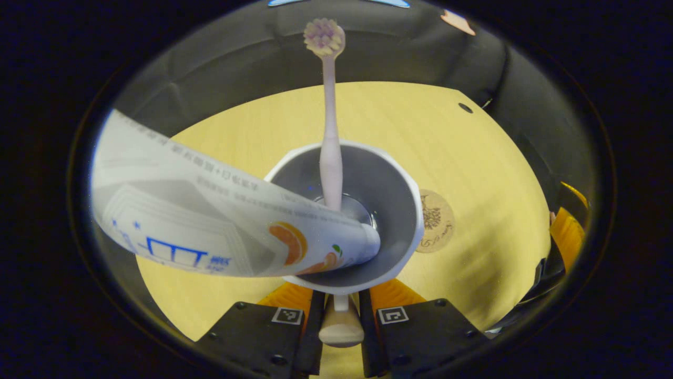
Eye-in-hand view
- What's the camera's distance to pixel <305, 140>? Answer in a sentence.
- Pixel <305, 140> sits about 25.8 cm away.
- Please compare pixel <272, 296> and pixel <409, 282> and say which is nearer to the camera. Answer in a sentence.
- That's pixel <272, 296>.
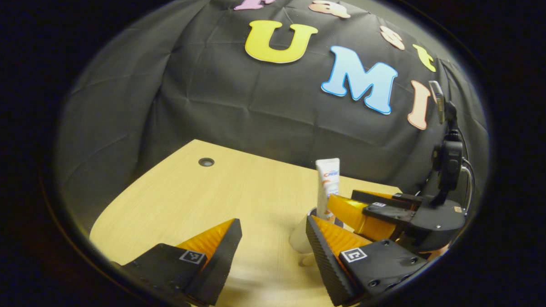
- What's the camera's distance to pixel <212, 252>? Answer in a sentence.
- Pixel <212, 252> sits about 7.2 cm away.
- Please compare pixel <284, 219> and pixel <321, 253> and say which is nearer to the camera. Answer in a sentence.
- That's pixel <321, 253>.
